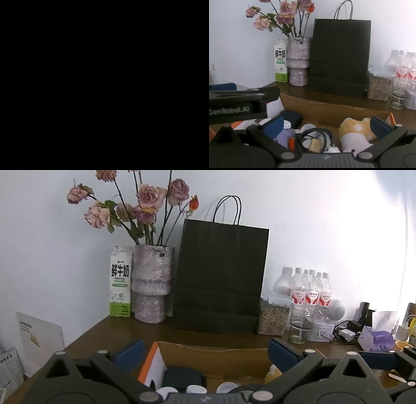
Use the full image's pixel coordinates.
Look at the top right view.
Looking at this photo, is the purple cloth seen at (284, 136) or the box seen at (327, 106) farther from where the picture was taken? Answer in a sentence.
My answer is the box.
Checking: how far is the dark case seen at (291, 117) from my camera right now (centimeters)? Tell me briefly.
35.3 cm from the camera.
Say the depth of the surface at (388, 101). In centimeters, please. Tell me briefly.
Close to 50.0 cm.
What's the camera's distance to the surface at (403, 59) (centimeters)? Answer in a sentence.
The surface at (403, 59) sits about 48.0 cm away.
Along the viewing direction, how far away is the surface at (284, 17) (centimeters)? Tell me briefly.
Roughly 47.9 cm.
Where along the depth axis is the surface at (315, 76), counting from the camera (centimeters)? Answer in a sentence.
It's about 60.2 cm away.
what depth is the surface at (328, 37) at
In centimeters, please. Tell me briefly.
Maybe 53.1 cm.
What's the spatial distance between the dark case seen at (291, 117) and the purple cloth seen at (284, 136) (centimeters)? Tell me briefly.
roughly 8.4 cm
